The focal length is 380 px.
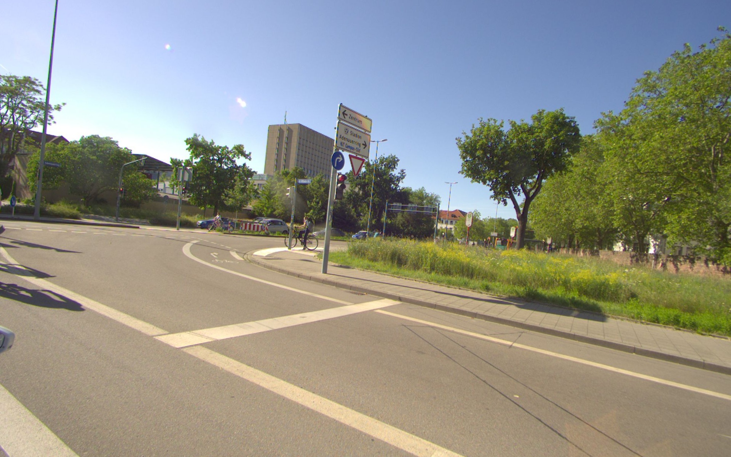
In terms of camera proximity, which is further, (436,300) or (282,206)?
(282,206)

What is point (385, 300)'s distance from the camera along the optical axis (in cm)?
949

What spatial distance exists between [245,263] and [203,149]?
151 ft

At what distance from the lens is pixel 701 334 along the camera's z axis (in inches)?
346

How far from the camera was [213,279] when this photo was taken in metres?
9.40

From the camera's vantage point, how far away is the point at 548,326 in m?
8.15

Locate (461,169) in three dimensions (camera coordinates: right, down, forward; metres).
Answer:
(6.62, -4.65, 26.34)

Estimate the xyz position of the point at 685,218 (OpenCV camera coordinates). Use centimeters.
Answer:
(2420, -149, 2857)

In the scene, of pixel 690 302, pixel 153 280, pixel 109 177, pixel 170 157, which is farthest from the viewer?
pixel 170 157

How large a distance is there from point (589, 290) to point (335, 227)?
68781 mm

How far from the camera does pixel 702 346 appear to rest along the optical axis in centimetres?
776

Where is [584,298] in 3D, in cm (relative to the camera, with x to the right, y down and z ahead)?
(639, 169, 1102)

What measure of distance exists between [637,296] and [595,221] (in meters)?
41.8

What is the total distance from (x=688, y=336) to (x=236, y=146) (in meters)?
55.6

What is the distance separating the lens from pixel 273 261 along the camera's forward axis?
556 inches

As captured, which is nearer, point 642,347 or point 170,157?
point 642,347

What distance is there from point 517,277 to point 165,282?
1046 cm

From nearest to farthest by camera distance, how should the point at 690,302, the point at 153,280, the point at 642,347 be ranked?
the point at 642,347
the point at 153,280
the point at 690,302

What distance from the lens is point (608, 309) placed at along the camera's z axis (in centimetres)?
1004

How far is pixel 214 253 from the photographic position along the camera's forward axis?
15.1 meters

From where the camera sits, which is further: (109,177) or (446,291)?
(109,177)

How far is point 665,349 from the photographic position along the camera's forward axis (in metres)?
7.17

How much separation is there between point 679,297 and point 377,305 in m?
8.69
